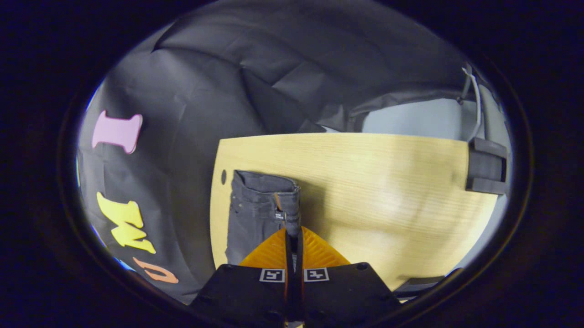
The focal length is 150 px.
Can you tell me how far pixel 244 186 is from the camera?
0.883 ft

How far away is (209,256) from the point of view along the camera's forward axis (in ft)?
1.904

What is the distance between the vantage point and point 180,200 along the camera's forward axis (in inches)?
19.60

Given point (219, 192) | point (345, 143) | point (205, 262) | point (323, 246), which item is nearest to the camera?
point (323, 246)

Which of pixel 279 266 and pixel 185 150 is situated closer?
pixel 279 266

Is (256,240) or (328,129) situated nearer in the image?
(256,240)

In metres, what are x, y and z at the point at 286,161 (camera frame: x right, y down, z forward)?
(-0.011, -0.011, 0.236)

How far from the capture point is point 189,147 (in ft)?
1.662

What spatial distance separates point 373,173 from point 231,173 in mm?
381

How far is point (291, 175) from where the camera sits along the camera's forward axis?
0.223 metres

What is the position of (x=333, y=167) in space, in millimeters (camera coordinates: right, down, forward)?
(50, 0, 174)

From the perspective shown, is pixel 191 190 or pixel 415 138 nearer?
pixel 415 138

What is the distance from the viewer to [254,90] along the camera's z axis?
0.627 meters

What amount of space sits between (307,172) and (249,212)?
14.6 centimetres

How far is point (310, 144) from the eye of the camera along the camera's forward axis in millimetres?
205

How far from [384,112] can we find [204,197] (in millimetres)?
1095

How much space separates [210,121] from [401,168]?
669 mm

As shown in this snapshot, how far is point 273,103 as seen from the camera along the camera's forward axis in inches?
29.36

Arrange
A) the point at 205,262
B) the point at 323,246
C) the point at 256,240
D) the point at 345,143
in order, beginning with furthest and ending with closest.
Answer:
the point at 205,262
the point at 256,240
the point at 345,143
the point at 323,246

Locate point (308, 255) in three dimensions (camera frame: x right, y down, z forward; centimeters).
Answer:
(1.1, 7.1, 8.7)

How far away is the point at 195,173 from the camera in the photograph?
1.760 ft

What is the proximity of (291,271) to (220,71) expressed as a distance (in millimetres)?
769

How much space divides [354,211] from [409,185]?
6.8 cm
